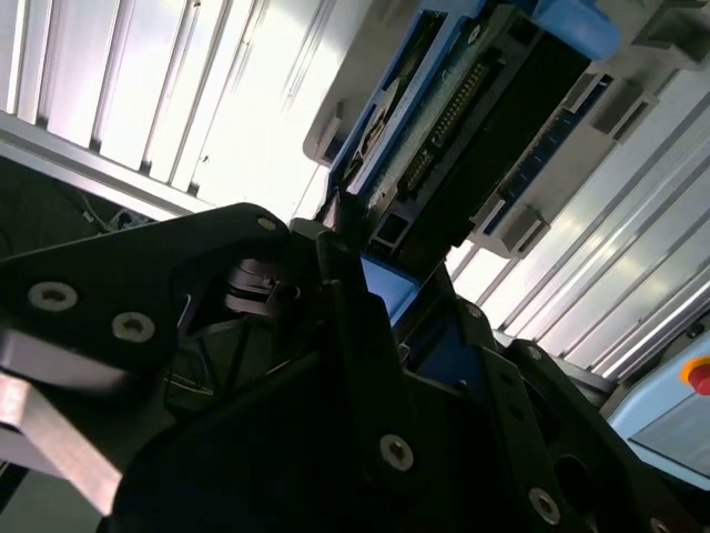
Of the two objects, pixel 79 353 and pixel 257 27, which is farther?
pixel 257 27

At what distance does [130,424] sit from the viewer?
6.6 cm

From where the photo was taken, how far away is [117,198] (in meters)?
0.363

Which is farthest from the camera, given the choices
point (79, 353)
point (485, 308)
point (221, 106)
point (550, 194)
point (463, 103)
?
point (485, 308)

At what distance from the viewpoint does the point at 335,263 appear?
4.30 inches

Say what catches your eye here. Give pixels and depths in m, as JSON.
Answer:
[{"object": "disk", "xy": [487, 121], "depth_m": 0.108}]

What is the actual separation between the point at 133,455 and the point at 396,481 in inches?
1.49

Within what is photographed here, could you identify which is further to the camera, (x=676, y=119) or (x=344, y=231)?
(x=676, y=119)

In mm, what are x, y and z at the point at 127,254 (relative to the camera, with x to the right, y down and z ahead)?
(-43, -2, 82)

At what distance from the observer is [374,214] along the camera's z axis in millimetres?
131

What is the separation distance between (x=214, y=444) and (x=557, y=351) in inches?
18.12

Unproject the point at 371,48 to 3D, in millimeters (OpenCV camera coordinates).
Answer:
(12, -147, 300)

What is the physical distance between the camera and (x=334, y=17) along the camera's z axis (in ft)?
0.970

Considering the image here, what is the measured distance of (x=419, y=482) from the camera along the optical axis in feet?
0.208

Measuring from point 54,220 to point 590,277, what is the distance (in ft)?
4.615

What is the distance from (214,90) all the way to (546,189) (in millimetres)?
269

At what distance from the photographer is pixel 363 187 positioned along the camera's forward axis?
152 millimetres

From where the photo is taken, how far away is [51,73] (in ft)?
1.031
